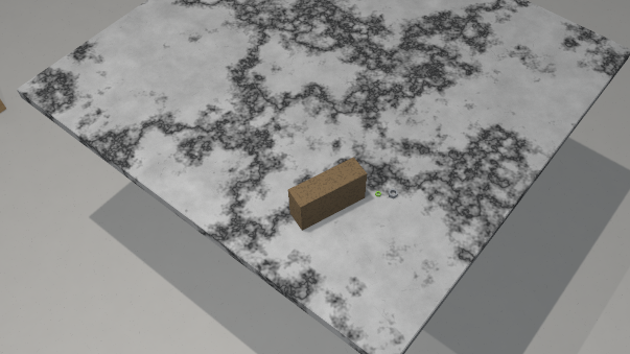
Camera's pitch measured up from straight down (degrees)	36°
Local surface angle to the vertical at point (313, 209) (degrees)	0°
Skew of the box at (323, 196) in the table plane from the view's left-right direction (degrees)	31°
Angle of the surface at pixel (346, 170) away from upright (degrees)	90°
